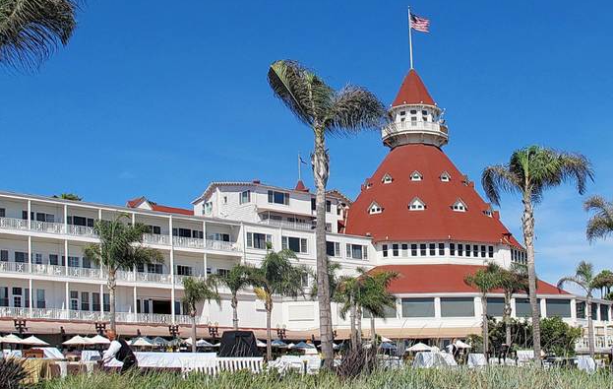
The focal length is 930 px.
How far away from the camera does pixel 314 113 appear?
30929mm

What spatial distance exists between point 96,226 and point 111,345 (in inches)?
1481

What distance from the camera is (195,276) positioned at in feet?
239

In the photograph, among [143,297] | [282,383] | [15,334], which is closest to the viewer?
[282,383]

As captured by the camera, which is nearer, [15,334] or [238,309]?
[15,334]

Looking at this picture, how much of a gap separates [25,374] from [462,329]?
65.0 meters

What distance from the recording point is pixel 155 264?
7034 cm

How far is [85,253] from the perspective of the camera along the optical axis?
63.0 metres

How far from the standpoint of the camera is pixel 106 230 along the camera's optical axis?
54.9 m

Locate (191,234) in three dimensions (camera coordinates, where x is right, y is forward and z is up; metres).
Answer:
(-9.17, 74.59, -3.21)

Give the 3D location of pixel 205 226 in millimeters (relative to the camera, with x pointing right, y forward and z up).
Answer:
(-8055, 74434, -2503)

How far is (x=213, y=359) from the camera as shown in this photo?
23.4 meters

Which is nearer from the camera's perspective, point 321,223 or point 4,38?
point 4,38

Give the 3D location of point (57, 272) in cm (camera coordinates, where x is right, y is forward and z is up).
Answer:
(-1688, 6377, -527)

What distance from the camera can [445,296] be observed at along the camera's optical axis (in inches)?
3123

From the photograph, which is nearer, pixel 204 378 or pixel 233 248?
pixel 204 378

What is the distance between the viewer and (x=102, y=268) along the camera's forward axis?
65477 mm

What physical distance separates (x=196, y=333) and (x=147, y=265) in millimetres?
6248

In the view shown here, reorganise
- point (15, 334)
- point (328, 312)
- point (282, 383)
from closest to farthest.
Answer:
point (282, 383) → point (328, 312) → point (15, 334)

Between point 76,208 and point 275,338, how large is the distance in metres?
18.2

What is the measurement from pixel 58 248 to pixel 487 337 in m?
30.5

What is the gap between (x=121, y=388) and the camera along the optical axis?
15223mm

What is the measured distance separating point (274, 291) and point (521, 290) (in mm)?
21924
